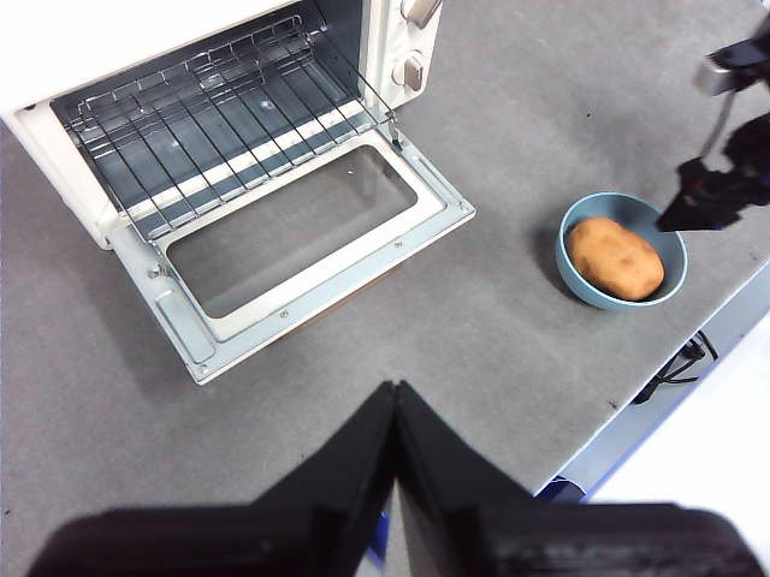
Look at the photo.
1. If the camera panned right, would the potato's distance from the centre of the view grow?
no
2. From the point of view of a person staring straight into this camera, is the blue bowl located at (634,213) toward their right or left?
left
